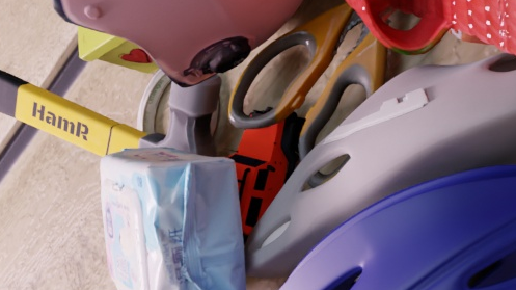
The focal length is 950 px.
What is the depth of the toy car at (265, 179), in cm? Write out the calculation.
Opposite edges: (303, 118), (240, 214)
True size ≈ 8.1 cm
Size in the image = √((303 − 240)² + (214 − 118)²) = 115 px
Depth = focal length × true size ÷ size in the image = 950 × 8.1 ÷ 115 = 66.9 cm
